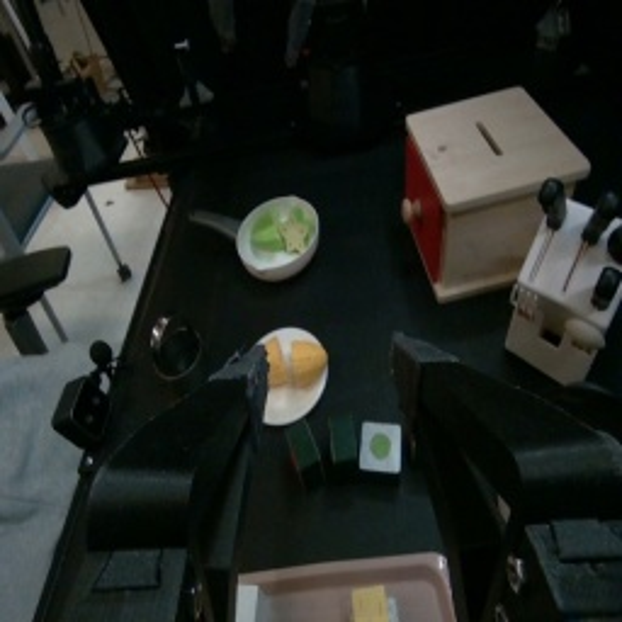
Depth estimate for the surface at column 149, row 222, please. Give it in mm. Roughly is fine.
Roughly 1908 millimeters
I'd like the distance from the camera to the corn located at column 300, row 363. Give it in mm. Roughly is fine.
Roughly 410 millimeters
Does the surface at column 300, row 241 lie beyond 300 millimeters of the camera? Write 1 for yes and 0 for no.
1
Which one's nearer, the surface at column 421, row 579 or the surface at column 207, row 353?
The surface at column 421, row 579
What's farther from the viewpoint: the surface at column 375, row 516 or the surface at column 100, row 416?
The surface at column 100, row 416
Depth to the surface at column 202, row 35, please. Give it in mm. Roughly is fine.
Roughly 693 millimeters
